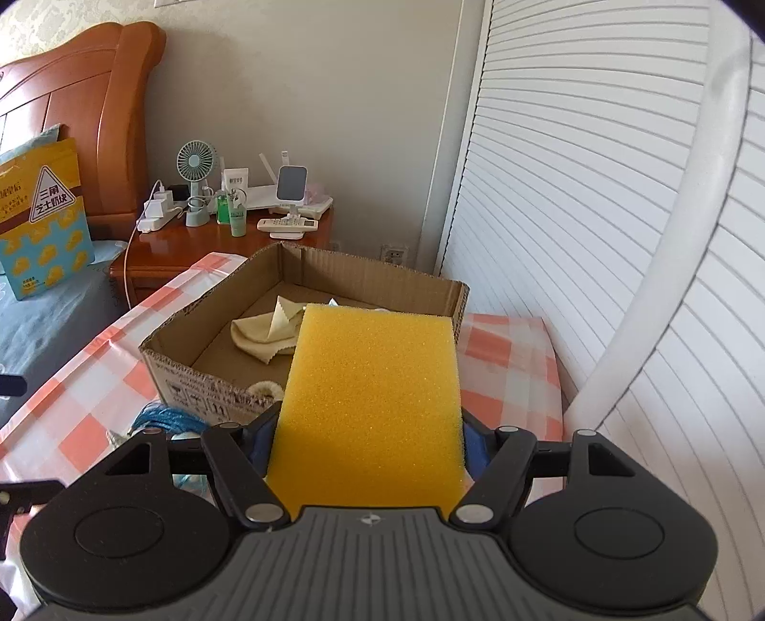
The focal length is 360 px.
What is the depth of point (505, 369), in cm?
40.1
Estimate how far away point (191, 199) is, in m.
0.754
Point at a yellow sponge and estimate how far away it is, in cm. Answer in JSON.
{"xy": [370, 421], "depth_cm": 11.1}
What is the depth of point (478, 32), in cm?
65.6
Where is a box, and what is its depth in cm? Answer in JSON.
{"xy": [200, 330], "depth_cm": 34.2}
